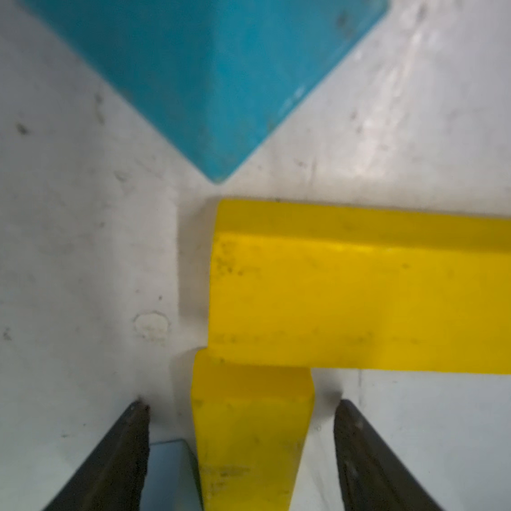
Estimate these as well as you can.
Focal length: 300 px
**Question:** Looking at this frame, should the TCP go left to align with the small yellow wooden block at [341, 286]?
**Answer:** No

